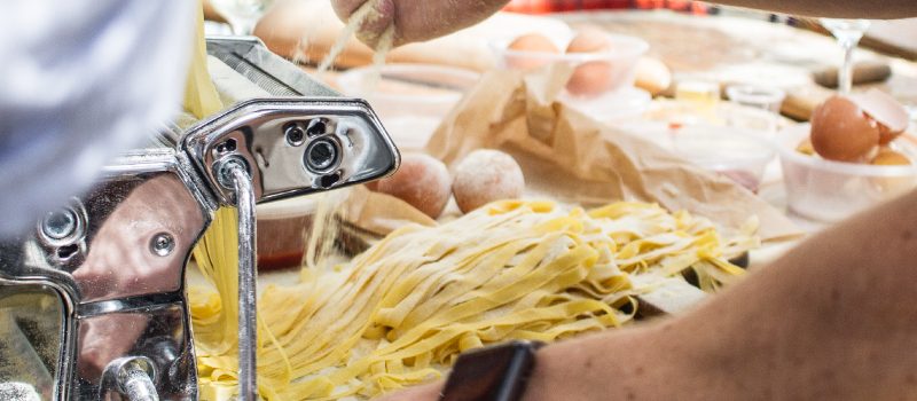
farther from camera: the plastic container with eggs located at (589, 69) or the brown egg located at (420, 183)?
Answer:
The plastic container with eggs is further away.
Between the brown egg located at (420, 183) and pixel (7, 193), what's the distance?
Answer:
575mm
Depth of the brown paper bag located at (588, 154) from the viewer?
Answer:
Depth: 1245mm.
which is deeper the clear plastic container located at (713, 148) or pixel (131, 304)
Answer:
I'd go with the clear plastic container located at (713, 148).
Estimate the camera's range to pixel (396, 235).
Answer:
Roughly 1108mm.
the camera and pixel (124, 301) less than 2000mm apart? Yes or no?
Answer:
Yes
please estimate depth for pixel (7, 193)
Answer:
Roughly 595mm from the viewpoint.
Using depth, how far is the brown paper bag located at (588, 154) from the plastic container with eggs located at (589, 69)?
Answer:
Straight line: 173mm.
